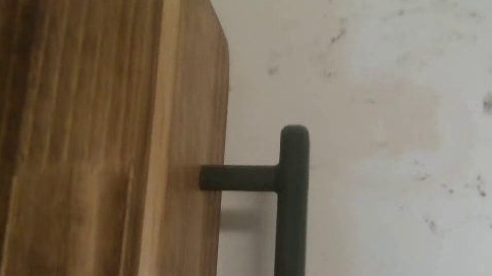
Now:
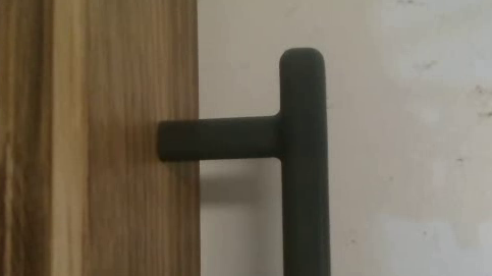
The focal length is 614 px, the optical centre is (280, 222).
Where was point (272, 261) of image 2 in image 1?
[267, 271]
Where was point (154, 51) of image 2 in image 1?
[202, 121]
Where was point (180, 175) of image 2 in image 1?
[209, 202]
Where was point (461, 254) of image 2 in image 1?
[400, 272]
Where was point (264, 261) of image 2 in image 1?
[261, 271]
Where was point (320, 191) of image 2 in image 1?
[302, 214]
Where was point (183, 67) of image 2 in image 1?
[216, 133]
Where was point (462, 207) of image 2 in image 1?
[402, 240]
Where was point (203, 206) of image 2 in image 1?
[221, 228]
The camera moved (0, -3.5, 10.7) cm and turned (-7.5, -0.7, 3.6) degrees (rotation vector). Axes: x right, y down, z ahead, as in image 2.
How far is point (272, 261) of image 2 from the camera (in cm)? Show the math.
In image 1: (267, 271)
Lens distortion: small
With the camera's turn undone = (267, 271) rotated by (7.5, 0.7, -3.6) degrees = (275, 191)
Shift in y = 191 - 261 = -70 px
Pixels from centre = 191 - 222 = -31 px
Depth = (focal length · move down - pixels from centre · move ahead) / shift = (614 · (-3.5) - (-31) · 10.7) / (-70) = (-2149 - (-331.7)) / (-70) = -1817.3 / (-70) = 26.0 cm
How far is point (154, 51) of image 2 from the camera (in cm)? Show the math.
In image 1: (202, 121)
Lens distortion: small
With the camera's turn undone = (202, 121) rotated by (7.5, 0.7, -3.6) degrees = (198, 42)
Shift in x = 198 - 154 = 44 px
Pixels from centre = 198 - 280 = -82 px
Depth = (focal length · move right - pixels from centre · move ahead) / shift = (614 · 0 - (-82) · 10.7) / 44 = (0 - (-877.4)) / 44 = 877.4 / 44 = 19.9 cm
